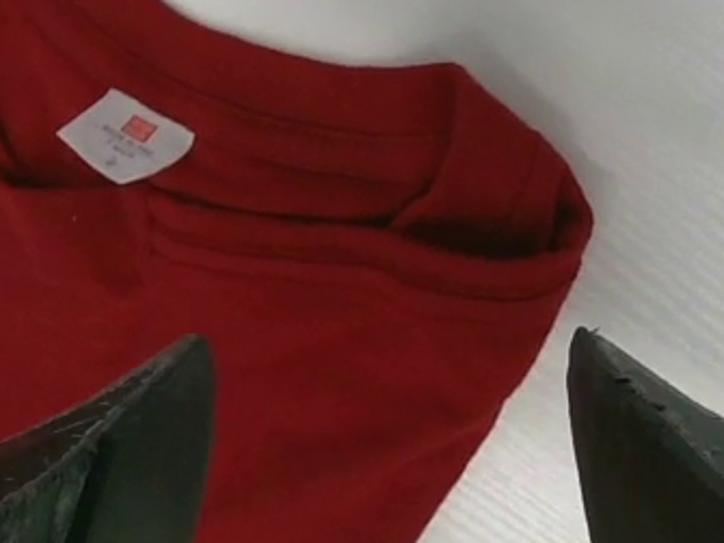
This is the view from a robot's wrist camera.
**Toward which side of the frame must the small white label at pixel [124, 141] be moved to get to the red t-shirt at pixel [368, 239]? Say left or right. Return JSON.**
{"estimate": "right"}

**Regarding the picture, is the red t-shirt at pixel [368, 239] down or up from the small white label at pixel [124, 141]? Return JSON.**
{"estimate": "down"}

